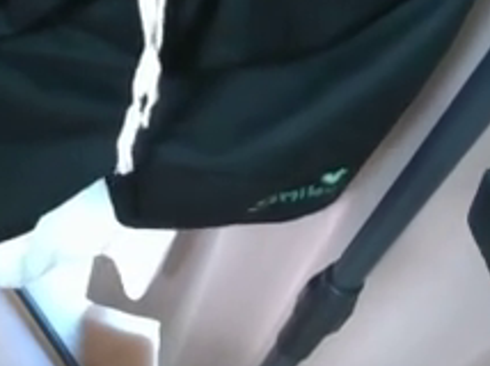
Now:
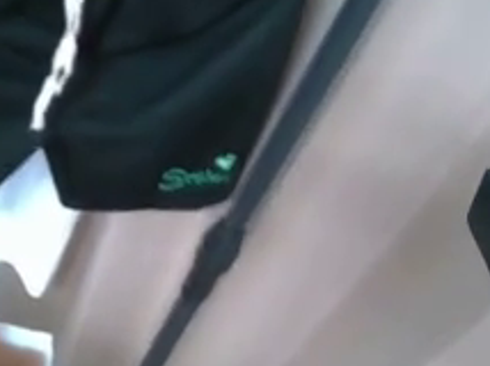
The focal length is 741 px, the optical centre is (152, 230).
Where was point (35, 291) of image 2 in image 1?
[133, 291]
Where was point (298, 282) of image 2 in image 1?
[439, 323]
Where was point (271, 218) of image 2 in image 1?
[411, 244]
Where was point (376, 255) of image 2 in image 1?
out of view
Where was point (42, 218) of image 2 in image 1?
hidden
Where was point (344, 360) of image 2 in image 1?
out of view
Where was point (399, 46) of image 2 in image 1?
out of view
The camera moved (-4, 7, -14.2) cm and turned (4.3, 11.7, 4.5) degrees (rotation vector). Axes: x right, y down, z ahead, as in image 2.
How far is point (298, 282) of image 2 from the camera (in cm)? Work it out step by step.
Same point in image 1: (439, 323)
Lens distortion: small
Without the rotation = (439, 323) rotated by (-4.3, -11.7, -4.5) degrees = (286, 357)
Shift in y = 357 - 282 = 75 px
Pixels from centre = 357 - 230 = 127 px
Depth = (focal length · move down - pixels from centre · move ahead) / shift = (741 · 7 - 127 · (-14.2)) / 75 = (5187 - (-1803.4)) / 75 = 6990.4 / 75 = 93.2 cm
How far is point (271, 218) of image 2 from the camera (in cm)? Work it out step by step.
Same point in image 1: (411, 244)
Lens distortion: small
Without the rotation = (411, 244) rotated by (-4.3, -11.7, -4.5) degrees = (253, 284)
Shift in y = 284 - 218 = 66 px
Pixels from centre = 284 - 230 = 54 px
Depth = (focal length · move down - pixels from centre · move ahead) / shift = (741 · 7 - 54 · (-14.2)) / 66 = (5187 - (-766.8)) / 66 = 5953.8 / 66 = 90.2 cm
